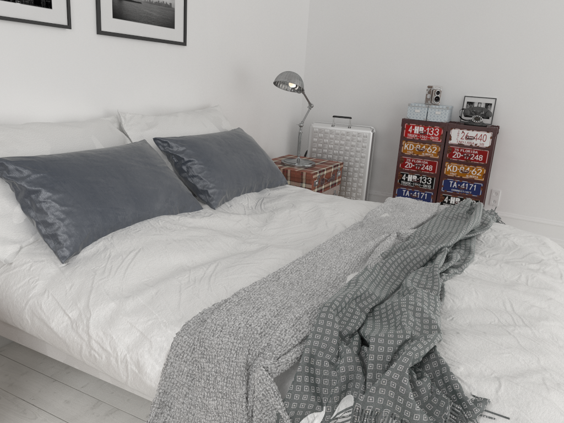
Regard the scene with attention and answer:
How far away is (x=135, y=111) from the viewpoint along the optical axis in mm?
2818

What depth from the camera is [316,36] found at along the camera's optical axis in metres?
4.62

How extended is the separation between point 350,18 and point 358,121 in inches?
36.6

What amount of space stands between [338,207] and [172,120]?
1048mm

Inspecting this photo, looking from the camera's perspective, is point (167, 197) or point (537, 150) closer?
point (167, 197)

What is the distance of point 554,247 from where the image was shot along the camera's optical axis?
250 centimetres

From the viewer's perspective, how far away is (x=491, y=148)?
389 centimetres

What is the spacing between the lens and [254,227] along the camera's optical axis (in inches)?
90.8

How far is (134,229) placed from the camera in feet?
6.30

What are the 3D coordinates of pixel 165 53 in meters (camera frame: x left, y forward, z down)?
(0.71, 2.96, -0.96)

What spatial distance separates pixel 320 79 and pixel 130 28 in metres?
2.38

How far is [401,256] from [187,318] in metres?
0.83

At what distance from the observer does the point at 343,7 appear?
4.46 meters

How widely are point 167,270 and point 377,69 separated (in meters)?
3.34

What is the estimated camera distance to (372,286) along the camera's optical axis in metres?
1.60

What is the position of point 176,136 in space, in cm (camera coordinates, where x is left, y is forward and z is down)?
(58, 268, -41)

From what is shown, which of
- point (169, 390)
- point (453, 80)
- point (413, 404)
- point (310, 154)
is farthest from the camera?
point (310, 154)

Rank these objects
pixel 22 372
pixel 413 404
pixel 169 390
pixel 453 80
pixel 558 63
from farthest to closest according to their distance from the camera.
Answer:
pixel 453 80 > pixel 558 63 > pixel 22 372 > pixel 169 390 > pixel 413 404

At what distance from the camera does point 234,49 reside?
3.61 meters

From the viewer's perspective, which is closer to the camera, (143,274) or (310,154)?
(143,274)

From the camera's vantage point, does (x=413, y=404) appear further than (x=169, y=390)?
No

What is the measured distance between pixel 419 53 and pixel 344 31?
73 cm

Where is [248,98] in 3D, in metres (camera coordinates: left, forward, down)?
(0.27, 3.91, -0.91)
